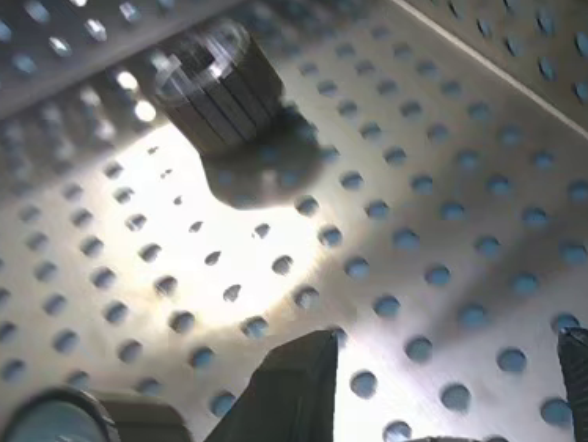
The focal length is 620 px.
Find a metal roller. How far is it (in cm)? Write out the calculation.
Location: (219, 90)
Edges: (173, 123), (262, 54)
Size in the image = sqrt((262 - 173)^2 + (123 - 54)^2) = 113 px
Real size ≈ 3.5 cm
Depth = focal length * real size / size in the image = 620 * 3.5 / 113 = 19.2 cm
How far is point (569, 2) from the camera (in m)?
0.157
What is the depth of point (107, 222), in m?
0.189
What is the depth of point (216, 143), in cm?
19.5
